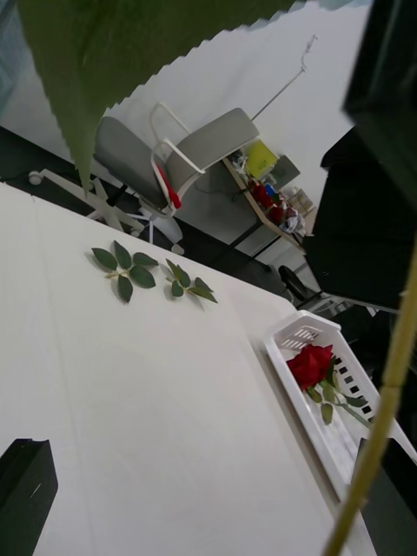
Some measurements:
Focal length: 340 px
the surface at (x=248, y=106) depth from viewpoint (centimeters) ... 223.5
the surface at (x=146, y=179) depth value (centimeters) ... 157.0
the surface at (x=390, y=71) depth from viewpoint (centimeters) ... 7.7
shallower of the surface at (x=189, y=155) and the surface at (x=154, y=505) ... surface at (x=154, y=505)
